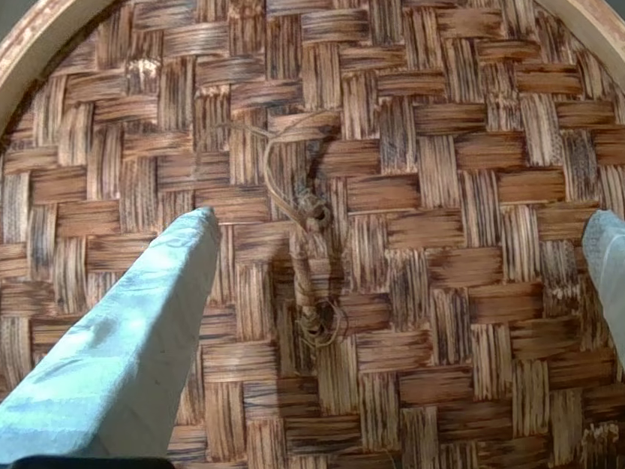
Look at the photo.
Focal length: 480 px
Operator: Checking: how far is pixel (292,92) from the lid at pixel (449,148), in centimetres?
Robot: 5.9
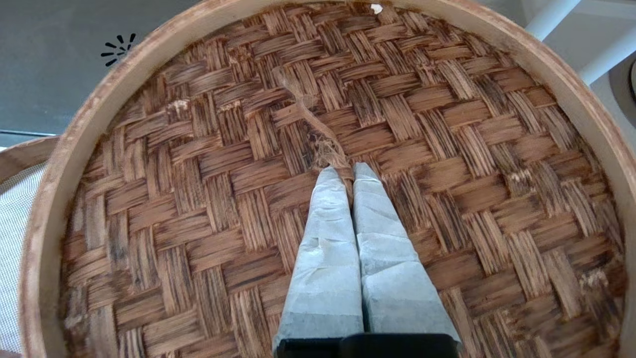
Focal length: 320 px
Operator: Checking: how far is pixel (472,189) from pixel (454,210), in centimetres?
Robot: 1.4
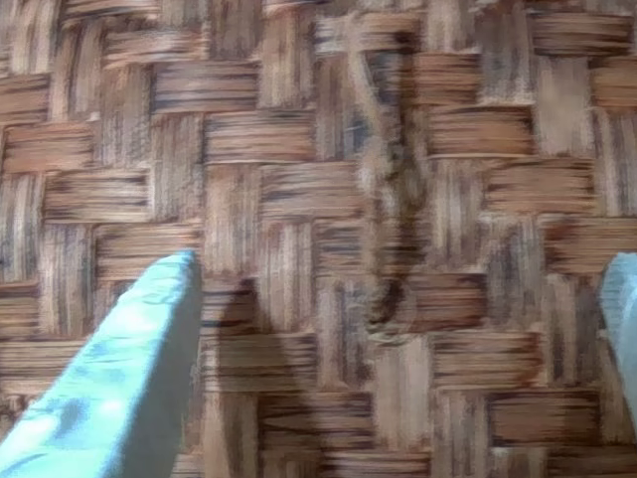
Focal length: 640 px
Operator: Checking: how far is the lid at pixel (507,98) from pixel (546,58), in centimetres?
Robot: 1.4
